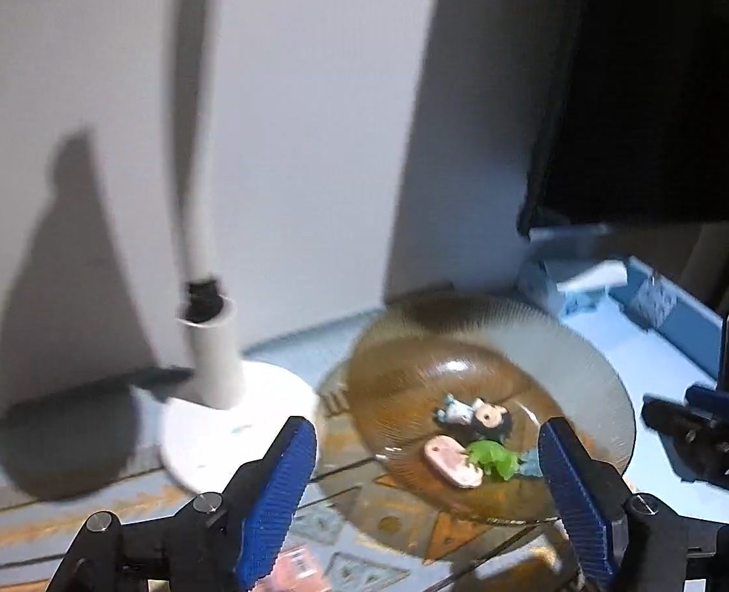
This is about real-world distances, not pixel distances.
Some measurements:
Between point (401, 446) and point (573, 585), how far is it?
Approximately 19.8 cm.

Between point (307, 285) and point (716, 572), how far is it?
Approximately 40.6 cm.

Between point (684, 265) and point (676, 96), how far is it?
Approximately 87.4 cm.

